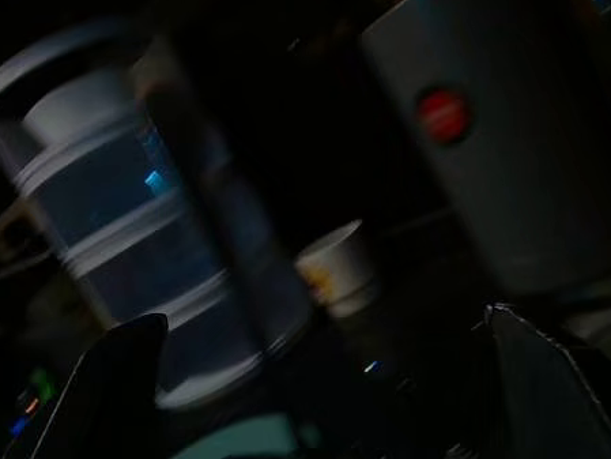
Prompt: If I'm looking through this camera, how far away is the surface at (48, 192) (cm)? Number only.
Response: 56.3

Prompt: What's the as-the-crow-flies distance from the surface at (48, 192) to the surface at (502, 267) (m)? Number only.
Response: 0.450

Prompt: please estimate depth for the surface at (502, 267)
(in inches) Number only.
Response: 16.8

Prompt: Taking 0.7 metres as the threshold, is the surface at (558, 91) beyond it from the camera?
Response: No.

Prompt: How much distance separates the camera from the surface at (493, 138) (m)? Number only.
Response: 0.382

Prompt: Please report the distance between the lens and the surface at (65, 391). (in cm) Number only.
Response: 7.6

